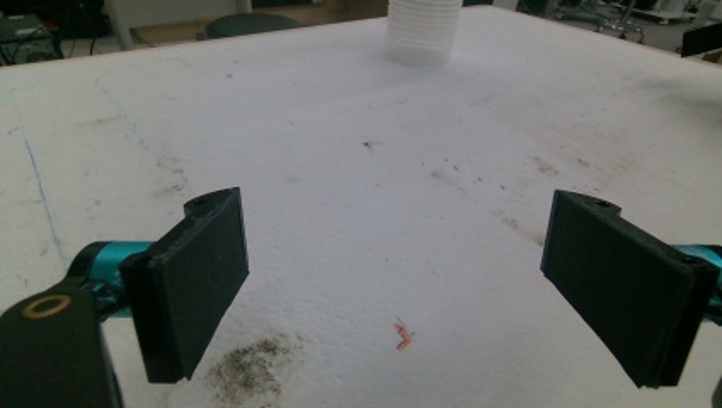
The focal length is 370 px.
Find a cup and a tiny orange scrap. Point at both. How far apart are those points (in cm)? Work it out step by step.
Cup: pixel (423, 21), depth ≈ 34.4 cm
Tiny orange scrap: pixel (402, 330), depth ≈ 14.1 cm
Difference in the image plane ≈ 22.3 cm
Depth difference = 34.4 − 14.1 = 20.3 cm
Straight-line distance = √(difference in the image plane² + depth difference²) = √(22.3² + 20.3²) = 30.2 cm
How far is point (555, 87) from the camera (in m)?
0.368
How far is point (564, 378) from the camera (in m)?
0.131
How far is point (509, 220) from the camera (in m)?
0.198
